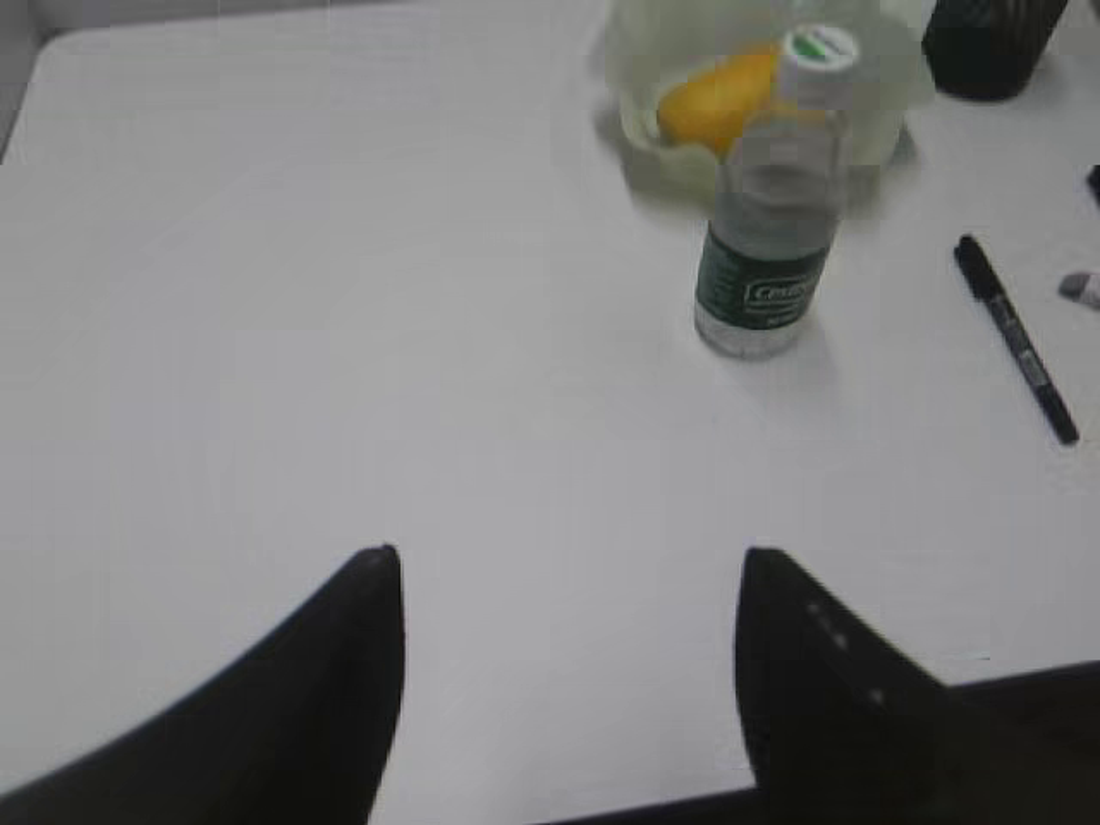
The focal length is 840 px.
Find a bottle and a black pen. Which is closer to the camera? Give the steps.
Bottle: pixel (781, 179), depth ~ 37.1 cm
Black pen: pixel (987, 287), depth ~ 48.4 cm
Depths: 37.1 < 48.4
Closer to the camera: bottle
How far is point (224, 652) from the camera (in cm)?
36.4
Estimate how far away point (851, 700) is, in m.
0.08
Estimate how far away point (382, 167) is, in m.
0.56
